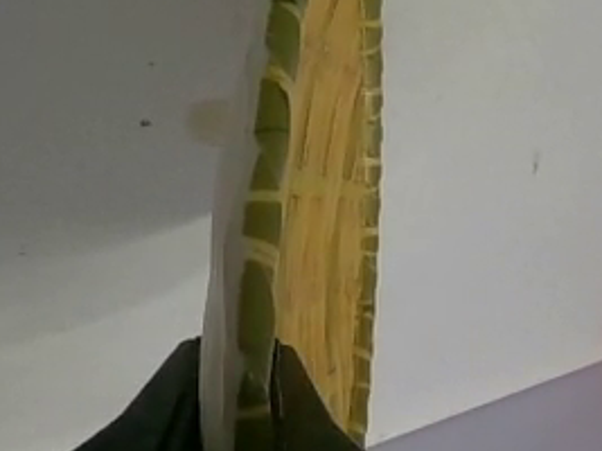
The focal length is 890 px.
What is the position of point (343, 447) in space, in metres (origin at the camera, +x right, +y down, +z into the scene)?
(0.005, 0.024, 0.096)

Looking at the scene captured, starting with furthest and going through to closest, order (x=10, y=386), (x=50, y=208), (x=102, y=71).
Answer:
(x=10, y=386) > (x=50, y=208) > (x=102, y=71)

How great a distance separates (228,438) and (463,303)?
1.127 feet

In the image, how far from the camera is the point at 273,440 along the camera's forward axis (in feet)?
0.319

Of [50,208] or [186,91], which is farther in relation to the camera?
[50,208]

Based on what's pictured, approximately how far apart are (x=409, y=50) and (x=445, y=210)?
0.342 ft

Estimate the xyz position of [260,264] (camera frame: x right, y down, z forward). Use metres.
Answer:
(-0.005, 0.005, 0.102)

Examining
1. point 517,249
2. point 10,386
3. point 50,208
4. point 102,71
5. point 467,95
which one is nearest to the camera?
point 102,71

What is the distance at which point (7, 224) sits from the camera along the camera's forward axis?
0.832 ft

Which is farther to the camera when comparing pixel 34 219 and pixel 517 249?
pixel 517 249

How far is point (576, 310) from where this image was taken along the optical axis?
50.1cm

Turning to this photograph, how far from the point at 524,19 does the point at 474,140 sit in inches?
2.21

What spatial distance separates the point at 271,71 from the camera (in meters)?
0.106

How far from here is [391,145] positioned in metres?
0.288

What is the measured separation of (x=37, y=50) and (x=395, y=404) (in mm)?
384

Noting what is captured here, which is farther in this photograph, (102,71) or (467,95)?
(467,95)

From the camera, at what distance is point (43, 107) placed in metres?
0.219

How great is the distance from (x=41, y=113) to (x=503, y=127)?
0.515 feet

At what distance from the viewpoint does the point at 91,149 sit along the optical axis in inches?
9.38

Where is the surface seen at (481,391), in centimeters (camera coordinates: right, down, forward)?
(11.6, 10.8, 57.6)

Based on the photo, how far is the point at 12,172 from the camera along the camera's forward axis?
23.5 centimetres

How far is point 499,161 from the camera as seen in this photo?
0.322 meters

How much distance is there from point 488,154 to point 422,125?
0.042 m
